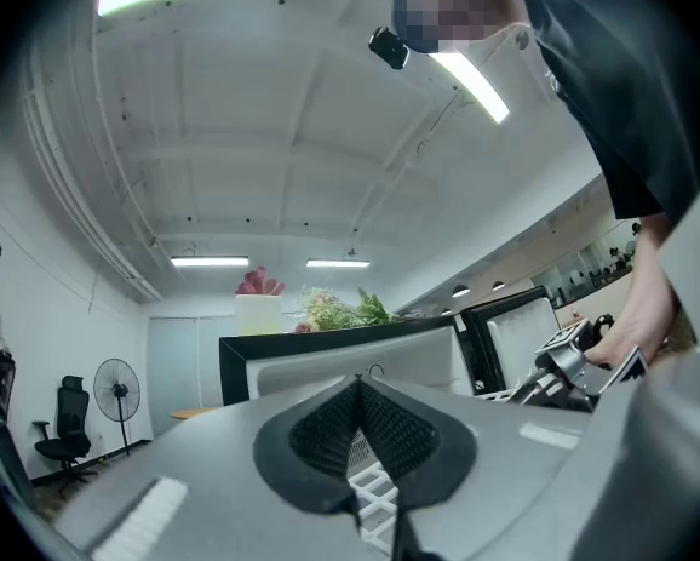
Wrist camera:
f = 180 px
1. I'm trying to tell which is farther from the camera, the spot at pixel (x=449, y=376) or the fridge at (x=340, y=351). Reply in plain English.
Of the spot at pixel (x=449, y=376) and the fridge at (x=340, y=351), the one farther from the camera is the spot at pixel (x=449, y=376).
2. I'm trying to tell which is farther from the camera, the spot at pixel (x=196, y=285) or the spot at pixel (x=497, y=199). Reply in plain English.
Of the spot at pixel (x=196, y=285) and the spot at pixel (x=497, y=199), the one farther from the camera is the spot at pixel (x=196, y=285).
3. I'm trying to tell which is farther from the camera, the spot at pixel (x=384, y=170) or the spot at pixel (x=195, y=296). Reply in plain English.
Of the spot at pixel (x=384, y=170) and the spot at pixel (x=195, y=296), the one farther from the camera is the spot at pixel (x=195, y=296).
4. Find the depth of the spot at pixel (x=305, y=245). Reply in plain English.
The estimated depth of the spot at pixel (x=305, y=245) from the camera is 4.60 m.
